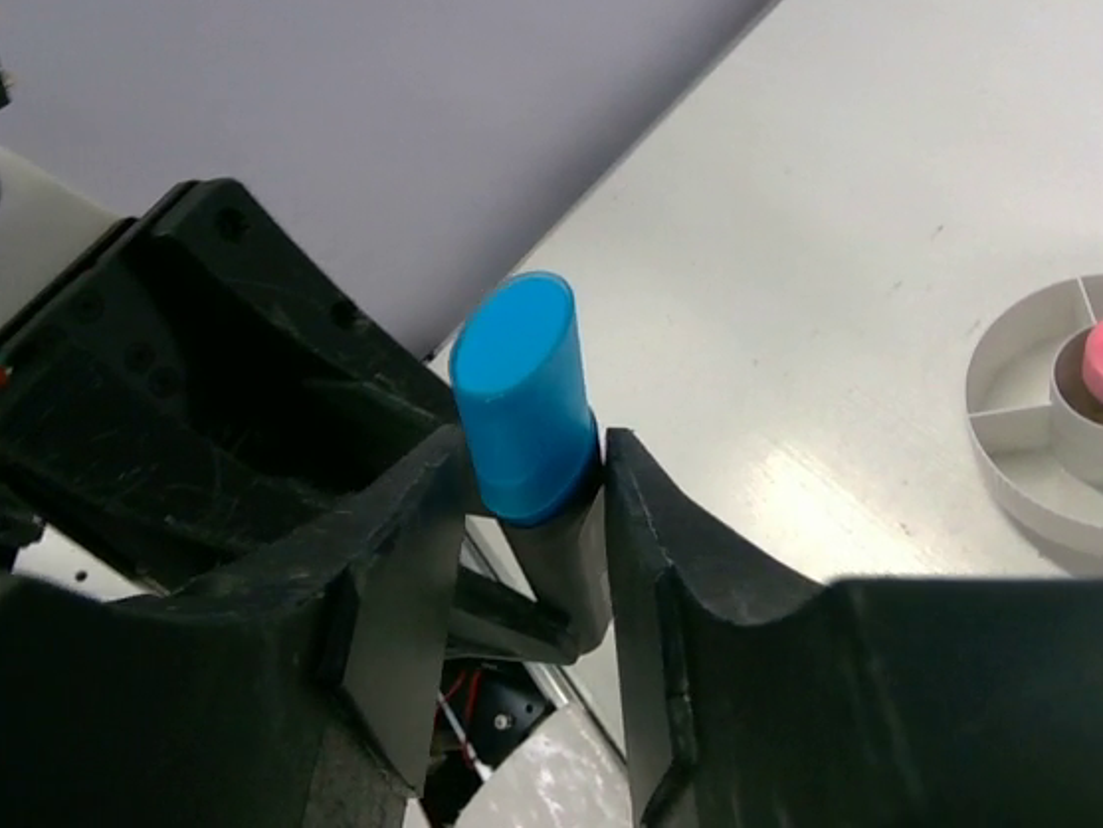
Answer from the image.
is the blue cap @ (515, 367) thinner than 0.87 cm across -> No.
